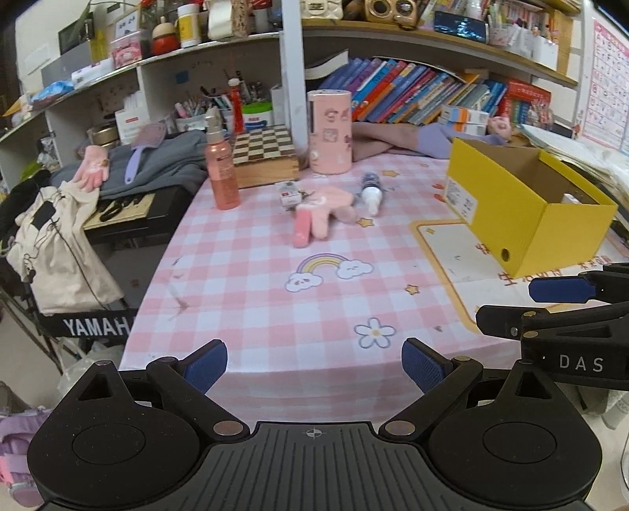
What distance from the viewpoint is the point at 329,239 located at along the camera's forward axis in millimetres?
399

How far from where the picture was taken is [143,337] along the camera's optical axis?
28.0 cm

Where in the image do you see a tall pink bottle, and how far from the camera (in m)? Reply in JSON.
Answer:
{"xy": [221, 168], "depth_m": 0.423}

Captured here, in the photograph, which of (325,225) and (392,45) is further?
(392,45)

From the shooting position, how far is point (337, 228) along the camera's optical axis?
41.8 cm

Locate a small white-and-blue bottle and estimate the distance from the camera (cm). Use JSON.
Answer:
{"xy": [371, 194], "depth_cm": 43.9}

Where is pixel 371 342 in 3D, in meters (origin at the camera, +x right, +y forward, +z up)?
(0.054, 0.275, -0.068)

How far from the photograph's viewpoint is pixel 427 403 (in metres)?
0.068

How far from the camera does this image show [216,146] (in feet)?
1.325

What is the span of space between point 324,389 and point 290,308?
0.092 metres

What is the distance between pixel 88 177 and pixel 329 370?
2.226 feet

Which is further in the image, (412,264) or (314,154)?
(314,154)

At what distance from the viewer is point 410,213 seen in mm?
447

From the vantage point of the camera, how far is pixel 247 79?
775 mm

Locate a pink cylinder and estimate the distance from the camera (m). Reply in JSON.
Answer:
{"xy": [330, 131], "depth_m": 0.500}

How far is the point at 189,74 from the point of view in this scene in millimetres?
758

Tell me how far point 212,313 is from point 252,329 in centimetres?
5.3

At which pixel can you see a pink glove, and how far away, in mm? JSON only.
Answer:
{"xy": [320, 214], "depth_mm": 400}

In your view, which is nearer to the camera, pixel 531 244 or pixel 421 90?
pixel 531 244

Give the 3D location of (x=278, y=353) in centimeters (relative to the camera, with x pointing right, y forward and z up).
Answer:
(-3.5, 26.9, -7.8)

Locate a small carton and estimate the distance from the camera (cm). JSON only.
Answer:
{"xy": [288, 192], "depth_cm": 42.0}

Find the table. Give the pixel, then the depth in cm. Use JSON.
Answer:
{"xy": [243, 283], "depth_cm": 34.1}

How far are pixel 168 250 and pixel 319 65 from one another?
566mm
